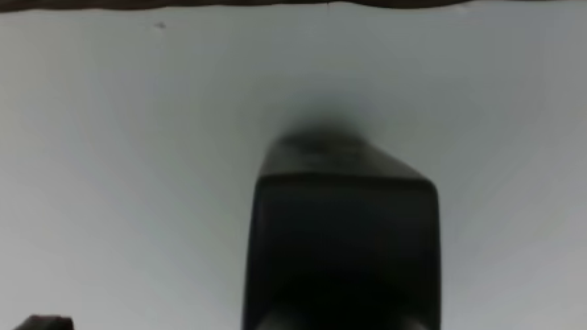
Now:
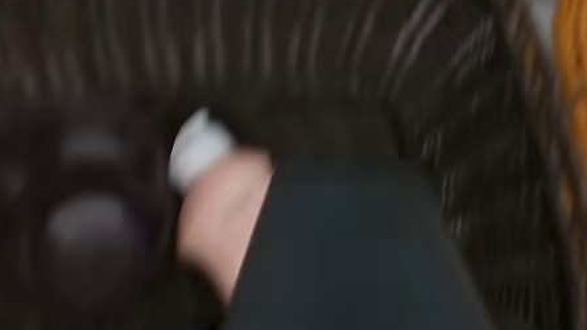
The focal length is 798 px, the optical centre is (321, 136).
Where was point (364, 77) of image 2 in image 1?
out of view
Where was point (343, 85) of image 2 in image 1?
out of view
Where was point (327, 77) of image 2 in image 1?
out of view
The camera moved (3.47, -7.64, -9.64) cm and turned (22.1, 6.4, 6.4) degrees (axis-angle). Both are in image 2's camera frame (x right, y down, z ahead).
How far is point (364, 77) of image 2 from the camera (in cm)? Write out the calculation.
In image 1: out of view, so can't triangulate
Estimated depth ≈ 40.4 cm
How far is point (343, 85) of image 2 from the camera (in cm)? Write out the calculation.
In image 1: out of view, so can't triangulate
Estimated depth ≈ 40.1 cm
